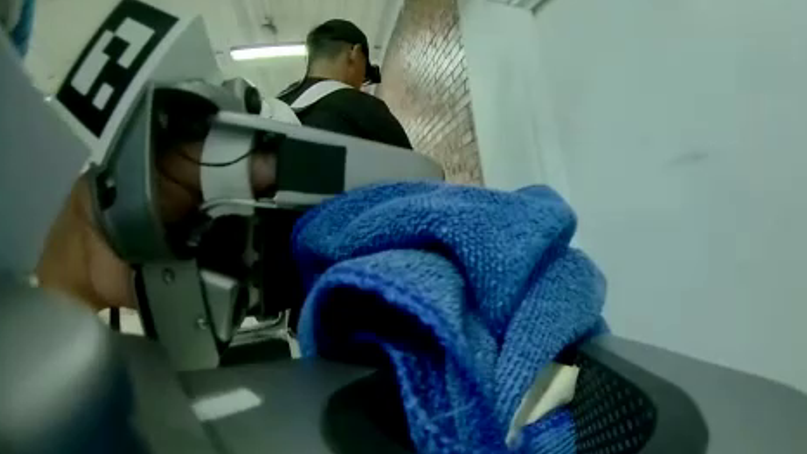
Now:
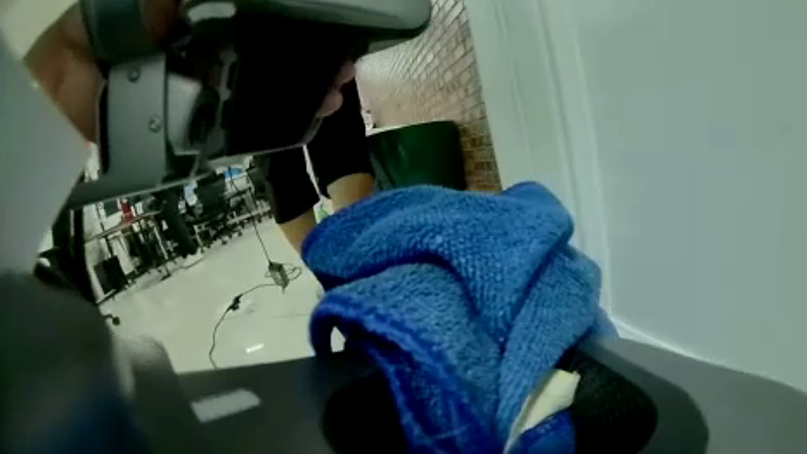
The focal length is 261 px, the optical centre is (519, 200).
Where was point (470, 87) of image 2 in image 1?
[475, 172]
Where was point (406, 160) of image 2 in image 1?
hidden
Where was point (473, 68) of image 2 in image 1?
[477, 157]
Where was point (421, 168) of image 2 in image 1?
hidden
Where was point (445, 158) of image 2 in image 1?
hidden
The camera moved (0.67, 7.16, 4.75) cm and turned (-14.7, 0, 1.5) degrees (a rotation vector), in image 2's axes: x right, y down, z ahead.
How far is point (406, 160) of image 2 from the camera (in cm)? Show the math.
In image 1: hidden, so can't triangulate
Depth by eye ≈ 124.6 cm
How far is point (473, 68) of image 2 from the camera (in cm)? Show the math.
In image 1: (477, 157)
Lens distortion: too large to triangulate
Depth by eye ≈ 104.9 cm
